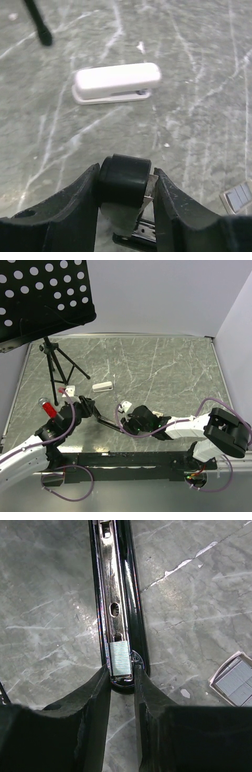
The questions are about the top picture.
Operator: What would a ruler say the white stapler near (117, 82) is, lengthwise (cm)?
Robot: approximately 11 cm
